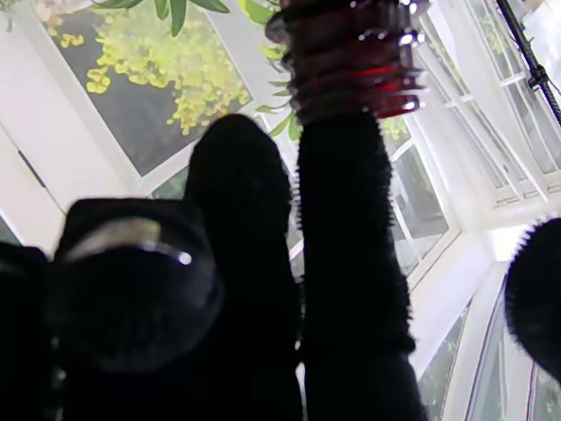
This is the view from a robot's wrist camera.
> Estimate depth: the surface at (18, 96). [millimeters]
433
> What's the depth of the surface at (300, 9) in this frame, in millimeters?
105
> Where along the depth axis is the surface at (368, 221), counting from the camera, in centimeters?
8.7
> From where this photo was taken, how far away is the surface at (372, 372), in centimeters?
8.0
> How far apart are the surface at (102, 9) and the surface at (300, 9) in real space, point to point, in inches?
18.4
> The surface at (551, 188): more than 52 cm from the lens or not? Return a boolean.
True
